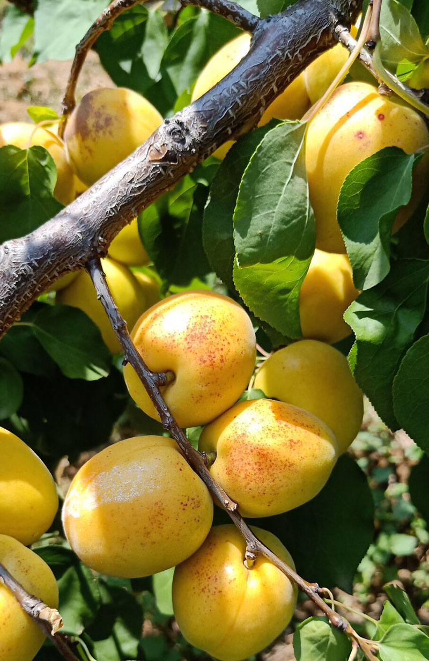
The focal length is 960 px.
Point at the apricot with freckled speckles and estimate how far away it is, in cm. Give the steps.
Position in the image: (136, 509)
Edges: (68, 541), (201, 480)
Size in the image = sqrt((201 - 68)**2 + (541 - 480)**2) = 146 px
Real size ~ 4.9 cm
Depth = focal length * real size / size in the image = 960 * 4.9 / 146 = 32.2 cm
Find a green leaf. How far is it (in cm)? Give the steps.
Position in the image: (275, 228)
Edges: (273, 325), (281, 123)
Size in the image = sqrt((281 - 273)**2 + (325 - 123)**2) = 202 px
Real size ~ 7.3 cm
Depth = focal length * real size / size in the image = 960 * 7.3 / 202 = 34.7 cm
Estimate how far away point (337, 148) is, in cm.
35.1
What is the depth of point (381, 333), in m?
0.349
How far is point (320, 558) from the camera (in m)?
0.405
